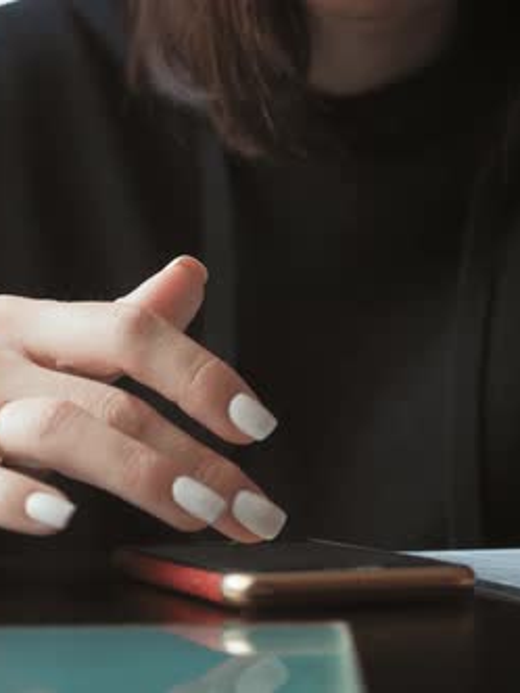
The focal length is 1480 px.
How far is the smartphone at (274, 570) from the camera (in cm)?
39.0
